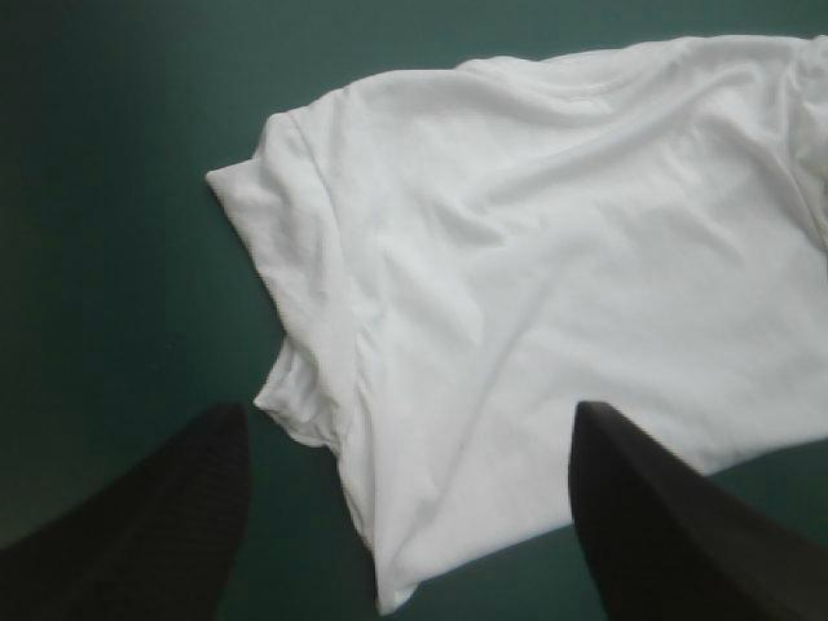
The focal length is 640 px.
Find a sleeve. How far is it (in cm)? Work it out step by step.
Location: (274, 197)
Edge pixels: (259, 144), (324, 443)
Size in pixels = sqrt((324 - 259)**2 + (443 - 144)**2) = 306 px
Actual size ~ 18.2 cm
Depth = focal length * actual size / size in pixels = 640 * 18.2 / 306 = 38.1 cm
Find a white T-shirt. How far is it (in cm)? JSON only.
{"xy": [493, 242], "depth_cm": 40.1}
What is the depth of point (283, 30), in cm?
42.1
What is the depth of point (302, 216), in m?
0.373
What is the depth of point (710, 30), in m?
0.467
